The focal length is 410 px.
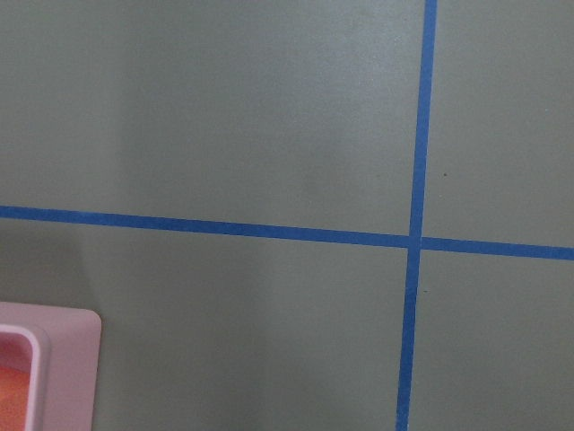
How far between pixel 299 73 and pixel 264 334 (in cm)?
21.6

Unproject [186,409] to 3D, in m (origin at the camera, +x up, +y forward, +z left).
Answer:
(-0.157, 0.332, 0.080)

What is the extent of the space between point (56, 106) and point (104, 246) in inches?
4.85

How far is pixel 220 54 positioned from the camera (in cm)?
34.4

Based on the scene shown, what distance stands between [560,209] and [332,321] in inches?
8.22

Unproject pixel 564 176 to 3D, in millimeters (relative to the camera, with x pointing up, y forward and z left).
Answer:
(31, 339, -228)

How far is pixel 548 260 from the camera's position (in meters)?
0.336

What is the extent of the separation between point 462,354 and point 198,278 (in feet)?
0.727

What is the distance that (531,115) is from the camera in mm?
341

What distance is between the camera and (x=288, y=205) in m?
0.339

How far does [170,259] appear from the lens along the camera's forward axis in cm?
33.7

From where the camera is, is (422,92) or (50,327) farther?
(422,92)

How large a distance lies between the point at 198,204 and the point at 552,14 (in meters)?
0.335

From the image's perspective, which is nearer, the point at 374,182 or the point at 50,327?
the point at 50,327

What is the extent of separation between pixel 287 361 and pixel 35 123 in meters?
0.285

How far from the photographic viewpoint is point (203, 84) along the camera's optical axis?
34.3 centimetres

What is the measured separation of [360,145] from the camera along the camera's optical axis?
1.117ft

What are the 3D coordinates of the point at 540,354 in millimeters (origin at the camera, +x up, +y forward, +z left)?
(-113, 334, -205)

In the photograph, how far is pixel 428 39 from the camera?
34.4 cm

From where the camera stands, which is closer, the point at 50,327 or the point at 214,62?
the point at 50,327

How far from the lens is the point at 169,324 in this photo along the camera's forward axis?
33.5 centimetres
